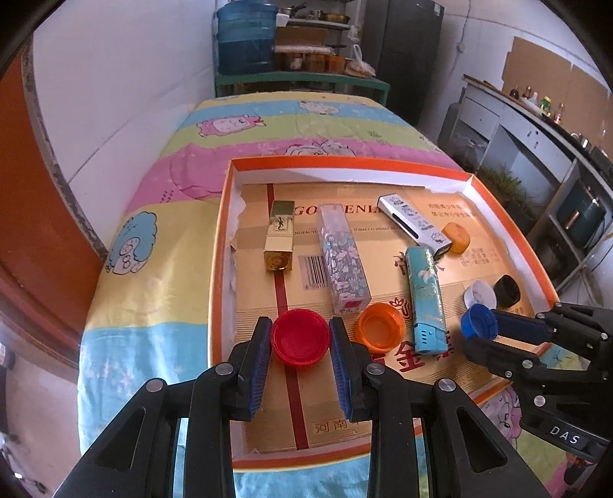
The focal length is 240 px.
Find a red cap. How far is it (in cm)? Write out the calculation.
Location: (301, 332)
Endpoints: (300, 308), (300, 366)
Span in pixels = 366 − 308 = 58 px
True span ≈ 3.0 cm
Depth = focal length × true span ÷ span in pixels = 240 × 3.0 ÷ 58 = 12.4 cm
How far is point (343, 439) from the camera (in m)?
0.100
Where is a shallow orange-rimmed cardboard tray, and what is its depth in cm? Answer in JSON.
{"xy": [301, 428], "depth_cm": 10.4}
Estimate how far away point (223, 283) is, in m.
0.137
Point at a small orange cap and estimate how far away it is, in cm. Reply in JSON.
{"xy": [379, 327], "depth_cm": 13.8}
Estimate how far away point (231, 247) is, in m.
0.165
